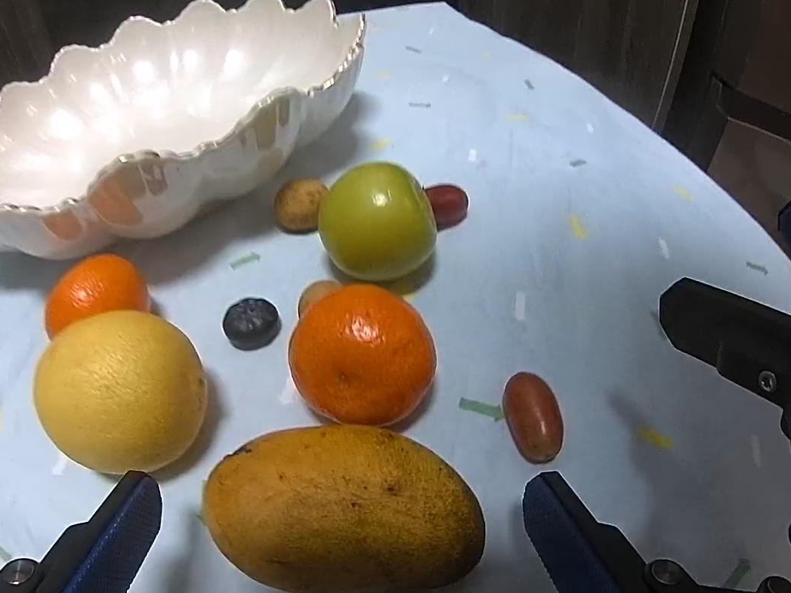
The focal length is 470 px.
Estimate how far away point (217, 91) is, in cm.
30.8
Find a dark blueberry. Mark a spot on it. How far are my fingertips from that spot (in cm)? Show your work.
Where the fingertips would meet: at (340, 467), depth ≈ 13.1 cm
Dark blueberry: at (253, 321), depth ≈ 17.2 cm
Forward = object depth - fingertip depth = 17.2 - 13.1 = 4.1 cm
Right of the fingertips ≈ -3.3 cm
Down from the fingertips ≈ -4.4 cm
Total distance = √(forward² + right² + down²) = √(4.1² + (-3.3)² + (-4.4)²) = 6.9 cm
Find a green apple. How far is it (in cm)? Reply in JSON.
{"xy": [375, 219], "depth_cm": 16.1}
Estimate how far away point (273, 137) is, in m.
0.176
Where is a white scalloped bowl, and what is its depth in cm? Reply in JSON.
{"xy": [156, 123], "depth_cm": 29.1}
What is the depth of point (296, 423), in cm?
15.7
